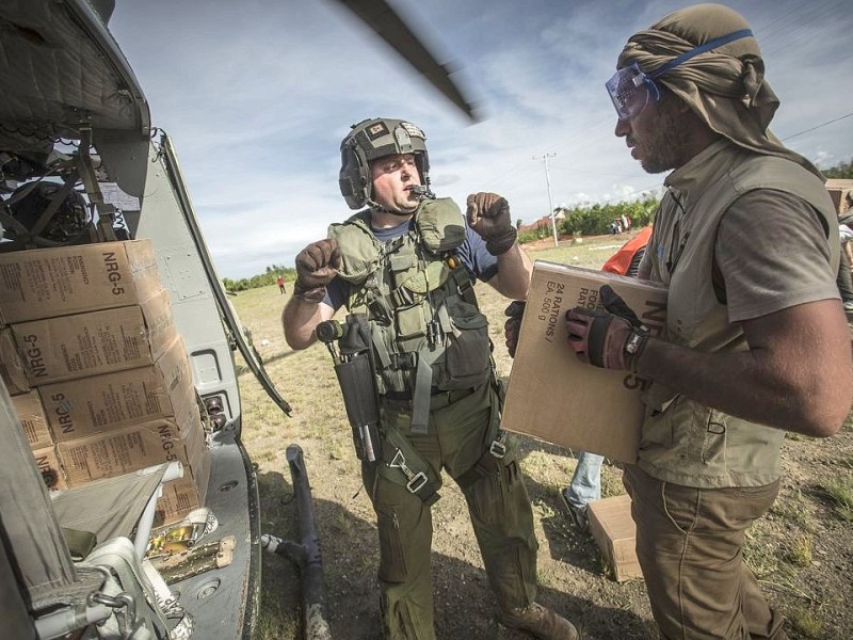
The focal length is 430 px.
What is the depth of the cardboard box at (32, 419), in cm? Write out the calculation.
Opposite edges: (23, 393), (42, 449)
Physical size ≈ 29.9 cm
Size in the image = √((42 - 23)² + (449 - 393)²) = 59 px
Distance from the camera = focal length × physical size / size in the image = 430 × 29.9 / 59 = 217.9 cm
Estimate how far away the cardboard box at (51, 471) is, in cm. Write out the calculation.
Opposite edges: (43, 448), (58, 490)
Physical size ≈ 23.3 cm
Size in the image = √((58 - 43)² + (490 - 448)²) = 45 px
Distance from the camera = focal length × physical size / size in the image = 430 × 23.3 / 45 = 222.6 cm
